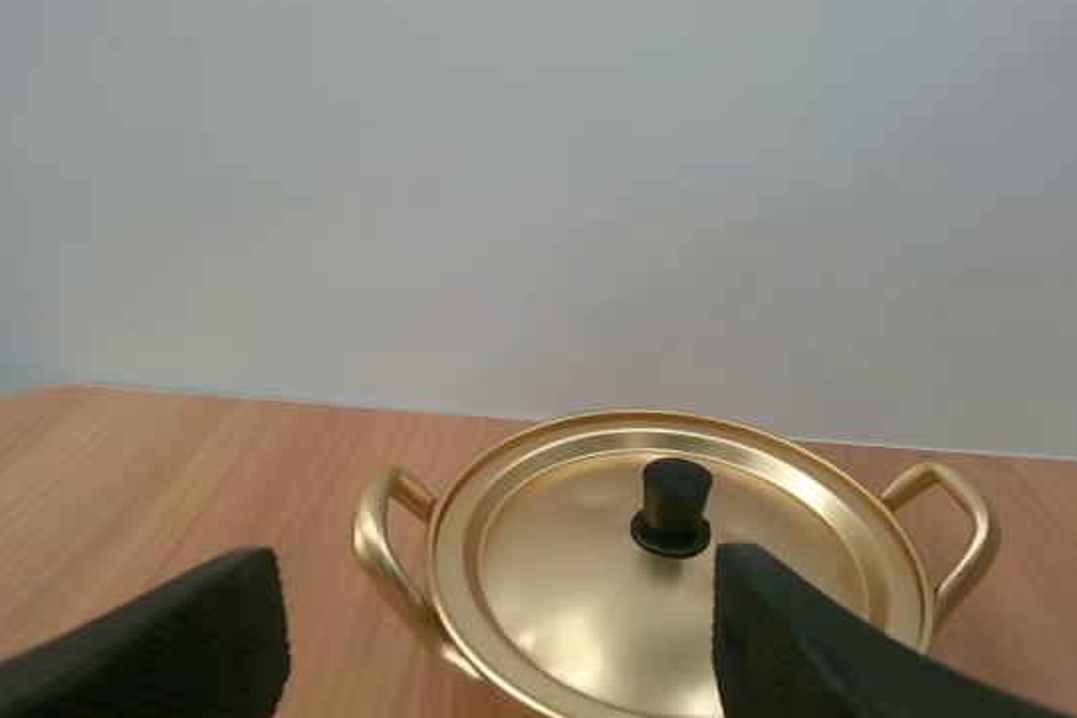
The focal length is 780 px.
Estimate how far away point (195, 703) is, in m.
0.093
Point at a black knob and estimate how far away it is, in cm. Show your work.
Pixel: (671, 528)
Endpoints: (669, 556), (673, 459)
Size in pixels = √((673 - 669)² + (556 - 459)²) = 97 px
Real size ≈ 3.1 cm
Depth = focal length × real size / size in pixels = 780 × 3.1 / 97 = 24.9 cm
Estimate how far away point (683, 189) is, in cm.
38.5
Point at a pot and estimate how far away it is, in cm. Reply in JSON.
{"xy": [564, 598], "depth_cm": 23.4}
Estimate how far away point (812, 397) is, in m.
0.442
